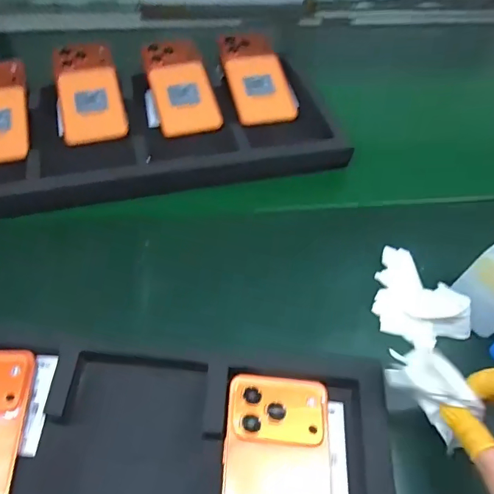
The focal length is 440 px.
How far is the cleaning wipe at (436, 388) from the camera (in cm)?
30.9
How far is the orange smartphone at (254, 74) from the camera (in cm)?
57.9
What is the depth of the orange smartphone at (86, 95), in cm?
54.3
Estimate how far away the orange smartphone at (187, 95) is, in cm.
55.9
